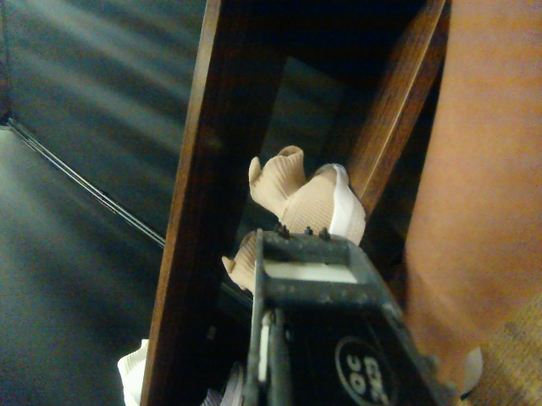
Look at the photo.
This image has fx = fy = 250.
<question>What's the z-distance of the surface at (189, 282) from the camera?</question>
<answer>9.6 inches</answer>
<question>What is the distance between the camera and the surface at (225, 101)?</question>
<answer>7.3 inches</answer>
<question>Give the depth of the surface at (208, 193) relative to the camera.</question>
<answer>8.4 inches</answer>
